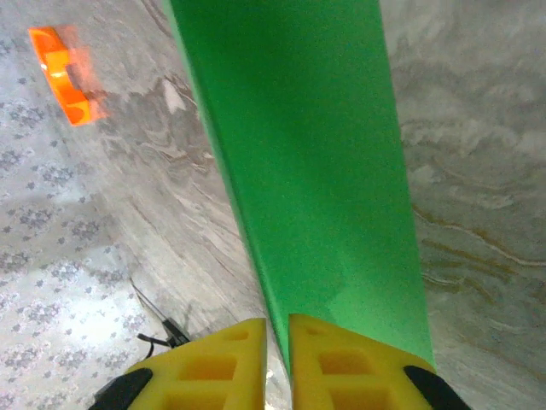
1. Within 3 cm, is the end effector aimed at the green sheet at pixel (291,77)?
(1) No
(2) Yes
(1)
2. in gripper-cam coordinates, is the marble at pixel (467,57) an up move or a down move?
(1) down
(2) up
(2)
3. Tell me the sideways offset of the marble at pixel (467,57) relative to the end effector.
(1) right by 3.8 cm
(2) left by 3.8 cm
(1)
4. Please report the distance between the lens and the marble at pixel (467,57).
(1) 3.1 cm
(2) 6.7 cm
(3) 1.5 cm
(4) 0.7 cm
(2)
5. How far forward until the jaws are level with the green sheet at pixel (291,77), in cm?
1.9 cm.
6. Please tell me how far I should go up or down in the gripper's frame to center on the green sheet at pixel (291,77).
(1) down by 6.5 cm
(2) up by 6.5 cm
(2)
